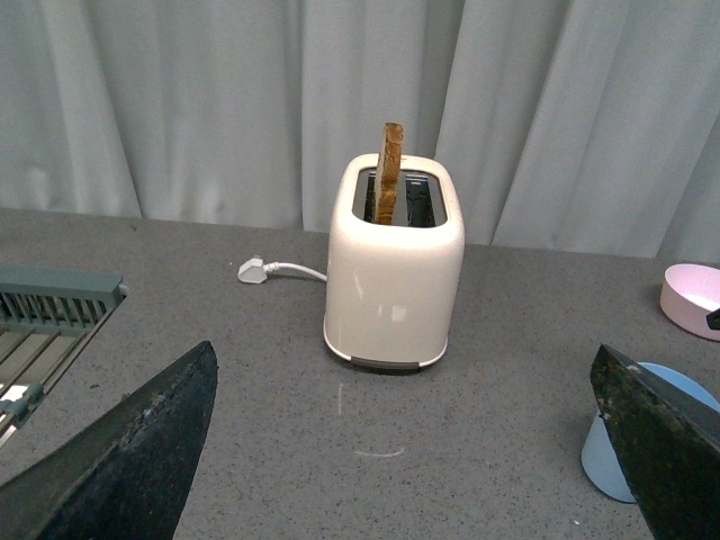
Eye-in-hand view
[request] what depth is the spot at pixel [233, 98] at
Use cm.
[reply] 64 cm.
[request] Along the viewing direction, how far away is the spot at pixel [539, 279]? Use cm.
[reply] 65 cm.
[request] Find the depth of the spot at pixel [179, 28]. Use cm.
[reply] 59 cm.
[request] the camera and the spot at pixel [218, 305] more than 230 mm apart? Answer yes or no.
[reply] Yes.
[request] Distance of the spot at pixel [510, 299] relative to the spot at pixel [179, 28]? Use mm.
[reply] 570 mm.
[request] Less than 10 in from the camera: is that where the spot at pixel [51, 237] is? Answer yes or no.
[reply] No.
